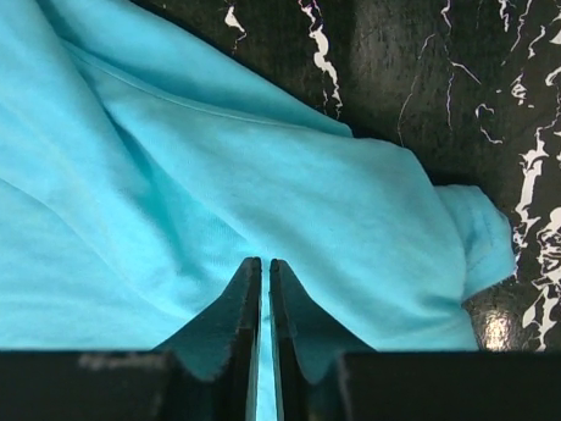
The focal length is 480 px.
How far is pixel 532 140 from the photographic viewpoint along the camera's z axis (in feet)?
0.761

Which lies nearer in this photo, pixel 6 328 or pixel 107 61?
pixel 107 61

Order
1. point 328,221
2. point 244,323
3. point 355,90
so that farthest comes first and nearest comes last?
point 355,90 > point 328,221 > point 244,323

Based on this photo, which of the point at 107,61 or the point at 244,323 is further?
the point at 107,61

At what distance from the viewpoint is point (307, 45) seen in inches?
8.53

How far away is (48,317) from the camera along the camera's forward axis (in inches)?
10.85

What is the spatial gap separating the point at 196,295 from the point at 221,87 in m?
0.098

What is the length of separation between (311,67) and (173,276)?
0.382 feet

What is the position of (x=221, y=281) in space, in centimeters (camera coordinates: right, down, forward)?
(-2.8, 3.3, 22.5)

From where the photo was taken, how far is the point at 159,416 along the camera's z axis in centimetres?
3.4

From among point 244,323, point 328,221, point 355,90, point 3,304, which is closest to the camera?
point 244,323

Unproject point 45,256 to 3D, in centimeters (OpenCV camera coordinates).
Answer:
(-12.8, 2.5, 25.5)

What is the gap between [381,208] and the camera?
0.203m

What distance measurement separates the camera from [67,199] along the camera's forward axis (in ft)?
0.728

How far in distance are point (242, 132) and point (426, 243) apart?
0.301 ft

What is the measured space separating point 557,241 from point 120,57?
0.239 m

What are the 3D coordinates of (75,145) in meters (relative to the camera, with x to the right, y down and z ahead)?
(-0.087, -0.027, 0.200)

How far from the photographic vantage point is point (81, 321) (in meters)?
0.278

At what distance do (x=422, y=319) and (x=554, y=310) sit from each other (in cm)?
11.6

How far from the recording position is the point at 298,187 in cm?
20.3

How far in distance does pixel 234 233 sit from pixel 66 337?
14.6 centimetres

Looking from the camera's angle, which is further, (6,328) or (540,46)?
(6,328)

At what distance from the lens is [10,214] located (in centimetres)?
24.4
